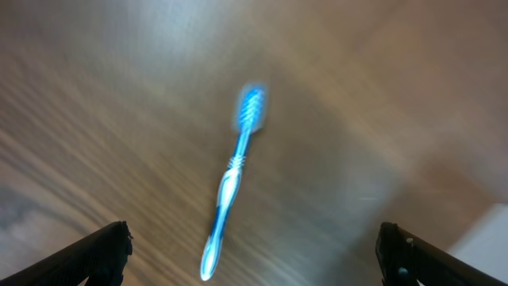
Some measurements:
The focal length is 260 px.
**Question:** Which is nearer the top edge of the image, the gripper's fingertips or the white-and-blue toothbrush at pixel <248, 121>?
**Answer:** The white-and-blue toothbrush at pixel <248, 121> is closer to the top edge than the gripper's fingertips.

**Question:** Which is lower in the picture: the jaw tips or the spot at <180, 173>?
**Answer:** In the picture, the jaw tips appear lower than the spot at <180, 173>.

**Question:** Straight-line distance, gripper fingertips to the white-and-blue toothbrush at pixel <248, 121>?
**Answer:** Around 12.3 centimeters, I'd say.

